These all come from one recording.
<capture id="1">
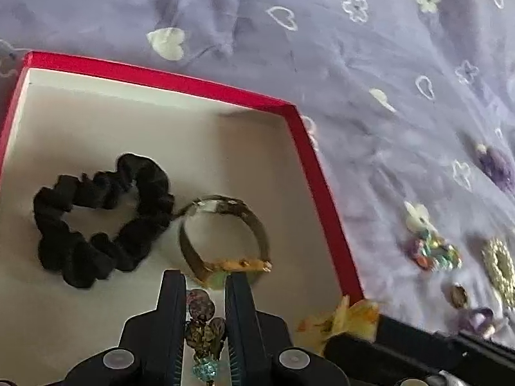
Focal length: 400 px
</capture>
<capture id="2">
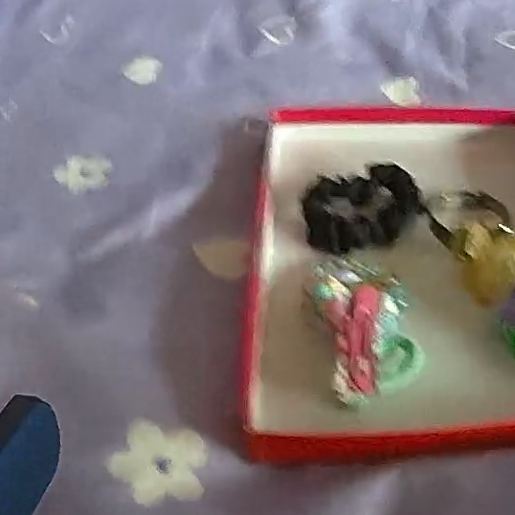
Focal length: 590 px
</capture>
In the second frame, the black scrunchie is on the right.
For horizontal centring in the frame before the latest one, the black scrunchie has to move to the right.
